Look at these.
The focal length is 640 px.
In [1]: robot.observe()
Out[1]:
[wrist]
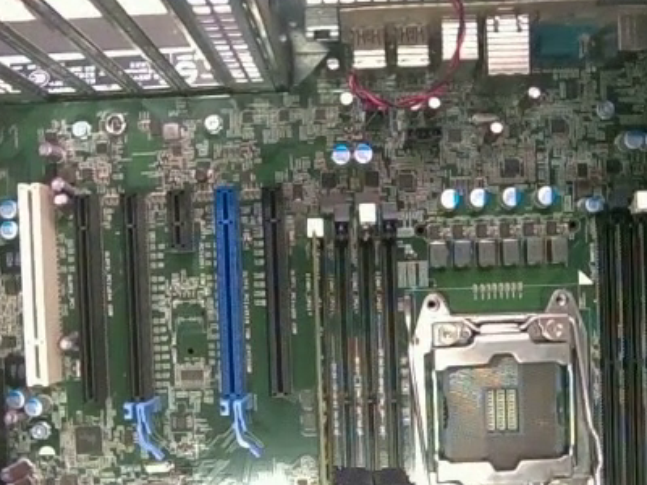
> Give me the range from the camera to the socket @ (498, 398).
about 27.1 cm
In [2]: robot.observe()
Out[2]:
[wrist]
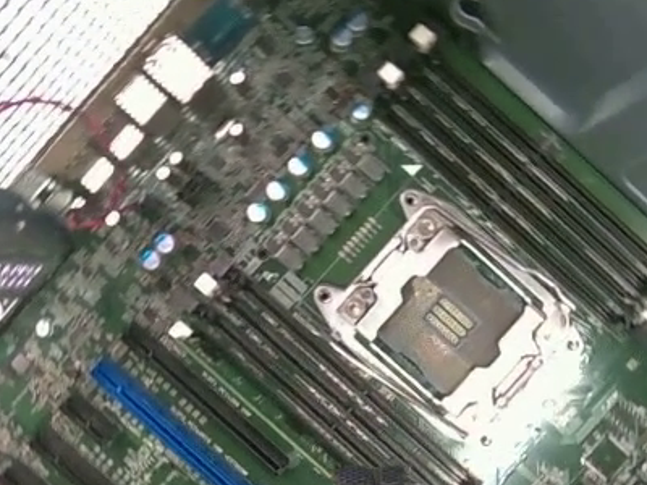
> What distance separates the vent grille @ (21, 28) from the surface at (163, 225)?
about 10.8 cm
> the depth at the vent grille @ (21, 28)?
about 19.2 cm
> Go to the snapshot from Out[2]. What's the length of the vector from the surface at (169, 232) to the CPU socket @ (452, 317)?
about 12.9 cm
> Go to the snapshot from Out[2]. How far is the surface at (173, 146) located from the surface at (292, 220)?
about 6.1 cm
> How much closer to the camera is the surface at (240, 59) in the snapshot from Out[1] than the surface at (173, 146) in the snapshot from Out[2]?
3.8 cm
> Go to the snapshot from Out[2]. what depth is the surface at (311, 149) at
about 28.2 cm
